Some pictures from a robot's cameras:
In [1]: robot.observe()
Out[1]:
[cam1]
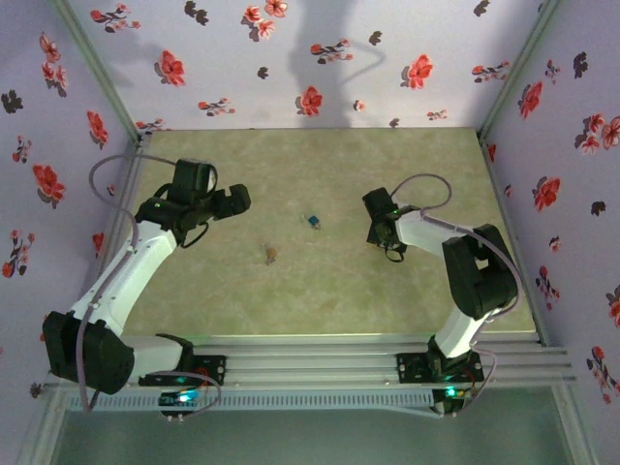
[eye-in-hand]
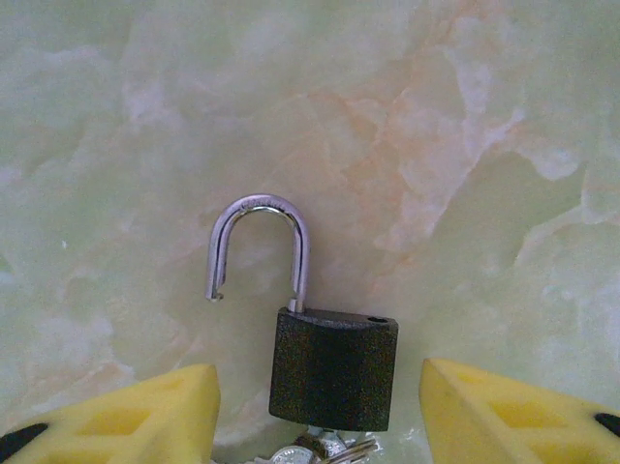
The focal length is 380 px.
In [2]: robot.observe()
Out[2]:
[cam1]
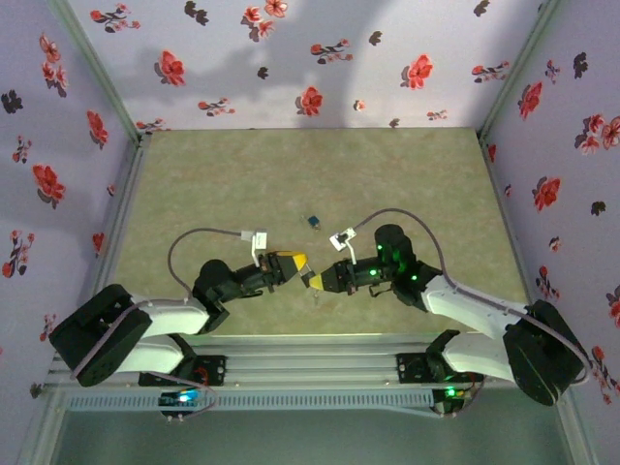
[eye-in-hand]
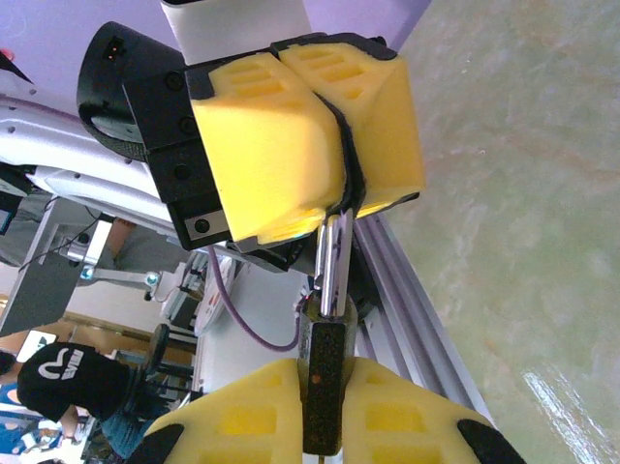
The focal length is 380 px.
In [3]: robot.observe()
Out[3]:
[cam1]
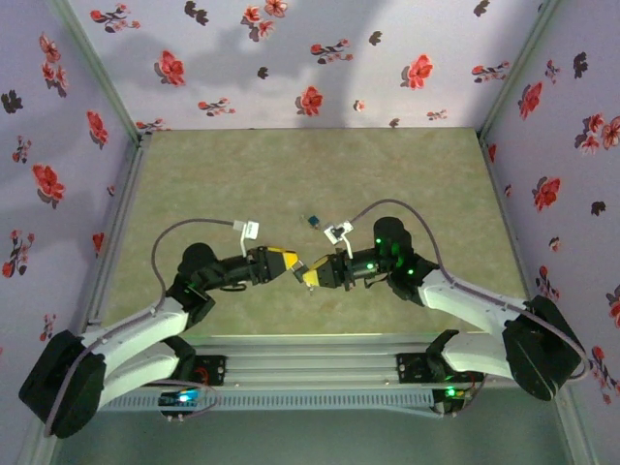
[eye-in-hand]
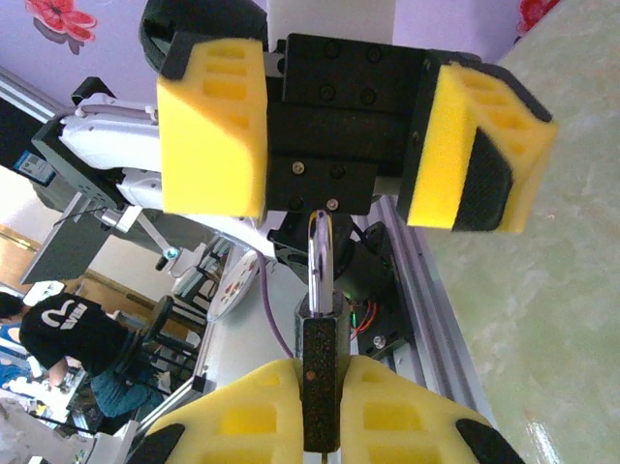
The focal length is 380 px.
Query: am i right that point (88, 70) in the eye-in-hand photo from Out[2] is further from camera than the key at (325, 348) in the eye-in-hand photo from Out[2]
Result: yep
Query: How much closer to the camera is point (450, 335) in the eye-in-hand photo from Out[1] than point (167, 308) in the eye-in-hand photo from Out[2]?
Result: 123.0 centimetres
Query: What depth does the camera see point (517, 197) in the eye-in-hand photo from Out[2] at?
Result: 28.0 centimetres
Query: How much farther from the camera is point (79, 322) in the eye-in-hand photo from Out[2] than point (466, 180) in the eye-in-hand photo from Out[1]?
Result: 312.4 centimetres
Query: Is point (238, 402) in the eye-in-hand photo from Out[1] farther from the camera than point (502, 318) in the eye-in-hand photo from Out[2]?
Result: nope
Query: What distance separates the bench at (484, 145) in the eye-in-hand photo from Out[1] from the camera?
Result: 10.9 centimetres
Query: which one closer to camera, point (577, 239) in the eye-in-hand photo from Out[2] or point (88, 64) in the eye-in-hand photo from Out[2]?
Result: point (88, 64) in the eye-in-hand photo from Out[2]
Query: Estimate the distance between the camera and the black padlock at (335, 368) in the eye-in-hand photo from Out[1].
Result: 9.5 centimetres
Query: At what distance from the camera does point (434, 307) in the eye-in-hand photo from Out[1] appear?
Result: 11.0 centimetres
